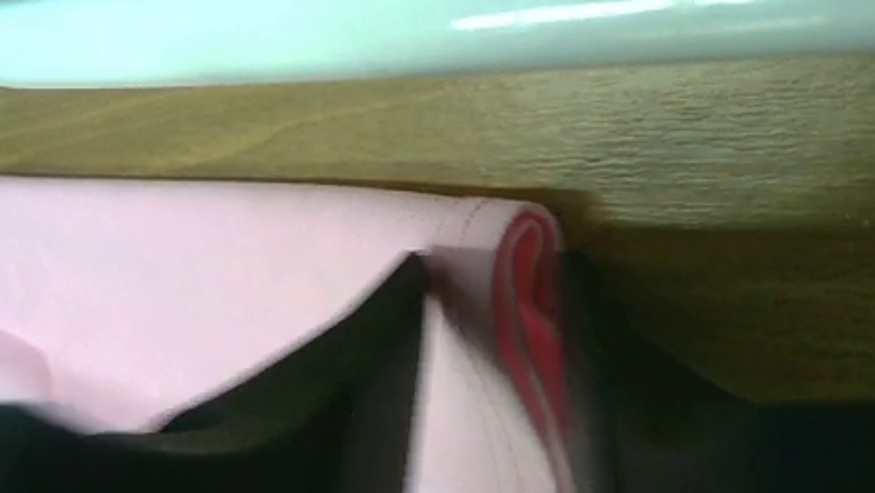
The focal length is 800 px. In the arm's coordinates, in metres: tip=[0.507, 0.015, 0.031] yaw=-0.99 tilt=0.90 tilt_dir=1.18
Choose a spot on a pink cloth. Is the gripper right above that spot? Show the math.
Pink cloth: pixel (105, 300)
Where the gripper would land: (497, 265)
Gap right in the image ≈ -0.167 m
Gap up in the image ≈ -0.042 m
Image right, in the arm's axes = (cos(yaw), sin(yaw)) = (cos(-0.99), sin(-0.99)) = (0.549, -0.836)
Image up, in the arm's axes = (-sin(yaw), cos(yaw)) = (0.836, 0.549)
Move = gap right × image right + gap up × image up = -0.167 × (0.549, -0.836) + (-0.042) × (0.836, 0.549) = (-0.127, 0.117) m
Goal = tip + move = (0.507, 0.015) + (-0.127, 0.117) = (0.380, 0.132) m
Length of the move = √((-0.127)² + 0.117²) = 0.173 m
Lined up (within 0.02 m)? 0.173 ≥ 0.02, so no
